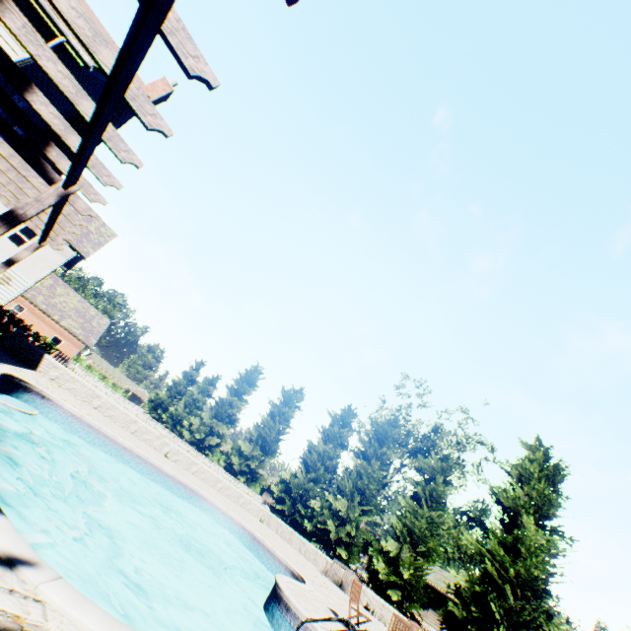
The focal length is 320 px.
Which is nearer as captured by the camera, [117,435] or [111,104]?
[111,104]

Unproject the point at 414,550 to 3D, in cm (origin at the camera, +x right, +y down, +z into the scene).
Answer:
(633, 1501, 2014)

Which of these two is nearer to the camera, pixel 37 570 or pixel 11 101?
pixel 37 570

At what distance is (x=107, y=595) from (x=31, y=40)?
11.6 metres

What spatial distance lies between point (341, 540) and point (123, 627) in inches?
968

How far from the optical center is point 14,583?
7.99ft

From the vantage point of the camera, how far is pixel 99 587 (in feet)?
27.5

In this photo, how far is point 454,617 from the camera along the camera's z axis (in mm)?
16891

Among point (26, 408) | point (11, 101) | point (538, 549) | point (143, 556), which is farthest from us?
point (538, 549)

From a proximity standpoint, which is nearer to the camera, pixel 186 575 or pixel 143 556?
pixel 143 556

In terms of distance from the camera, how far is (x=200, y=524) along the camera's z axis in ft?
50.8

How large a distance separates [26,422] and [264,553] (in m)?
10.9

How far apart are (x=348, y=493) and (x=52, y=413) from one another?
19.5 metres

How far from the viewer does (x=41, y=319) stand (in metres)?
36.8

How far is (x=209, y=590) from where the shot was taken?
13.2m

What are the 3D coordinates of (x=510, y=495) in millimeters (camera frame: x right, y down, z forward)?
(12006, 11094, 19453)

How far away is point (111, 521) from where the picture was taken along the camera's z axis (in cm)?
1295

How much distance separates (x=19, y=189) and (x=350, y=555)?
26.0 metres

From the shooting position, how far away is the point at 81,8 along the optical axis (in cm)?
217

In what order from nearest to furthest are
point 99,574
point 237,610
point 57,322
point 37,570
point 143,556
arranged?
point 37,570
point 99,574
point 143,556
point 237,610
point 57,322

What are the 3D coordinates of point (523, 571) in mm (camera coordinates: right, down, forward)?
(10772, 13279, 16375)

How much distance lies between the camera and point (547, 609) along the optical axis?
50.3ft

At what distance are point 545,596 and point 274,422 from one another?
23.5 m
